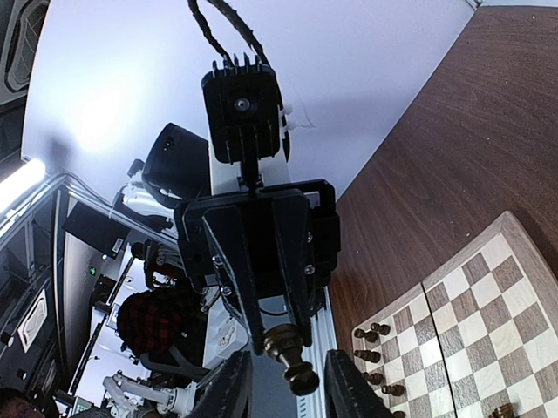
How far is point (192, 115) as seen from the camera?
0.650m

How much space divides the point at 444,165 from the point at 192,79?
1.772 ft

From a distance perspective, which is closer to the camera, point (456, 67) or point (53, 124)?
point (456, 67)

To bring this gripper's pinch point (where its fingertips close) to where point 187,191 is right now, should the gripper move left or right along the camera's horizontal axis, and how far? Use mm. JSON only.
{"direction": "left", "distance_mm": 80}

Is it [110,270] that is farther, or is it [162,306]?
[110,270]

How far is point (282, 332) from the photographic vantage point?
103 millimetres

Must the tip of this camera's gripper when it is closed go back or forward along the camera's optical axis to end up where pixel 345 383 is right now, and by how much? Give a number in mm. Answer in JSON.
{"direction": "back", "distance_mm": 22}

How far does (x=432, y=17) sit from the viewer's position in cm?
53.0

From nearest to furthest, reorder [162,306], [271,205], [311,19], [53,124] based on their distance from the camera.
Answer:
1. [271,205]
2. [311,19]
3. [53,124]
4. [162,306]

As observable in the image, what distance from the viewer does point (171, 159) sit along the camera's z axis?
0.223 m

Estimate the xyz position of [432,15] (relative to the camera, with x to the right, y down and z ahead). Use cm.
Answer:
(34.7, -44.5, 52.7)

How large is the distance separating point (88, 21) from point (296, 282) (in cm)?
75.0

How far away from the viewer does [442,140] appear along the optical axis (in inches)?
18.05

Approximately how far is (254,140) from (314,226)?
0.214 feet

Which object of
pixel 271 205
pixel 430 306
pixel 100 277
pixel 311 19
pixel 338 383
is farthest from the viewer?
pixel 100 277

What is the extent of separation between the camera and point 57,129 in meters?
0.645

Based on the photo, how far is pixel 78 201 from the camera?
2.655ft

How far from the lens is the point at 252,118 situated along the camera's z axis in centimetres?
13.8

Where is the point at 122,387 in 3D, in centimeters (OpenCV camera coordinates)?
(-63.5, 71.5, 89.5)

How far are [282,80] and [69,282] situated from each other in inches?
183.35

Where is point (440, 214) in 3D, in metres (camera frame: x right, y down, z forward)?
(0.234, 0.012, 0.400)

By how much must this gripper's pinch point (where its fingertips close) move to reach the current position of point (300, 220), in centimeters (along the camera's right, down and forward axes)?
(0.7, -4.8, 5.4)

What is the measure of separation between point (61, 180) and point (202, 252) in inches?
31.63

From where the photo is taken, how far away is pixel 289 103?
25.70 inches

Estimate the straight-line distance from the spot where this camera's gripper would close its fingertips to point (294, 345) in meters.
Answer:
0.009

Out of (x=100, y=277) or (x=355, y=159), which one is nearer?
(x=355, y=159)

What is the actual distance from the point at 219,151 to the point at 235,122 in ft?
0.060
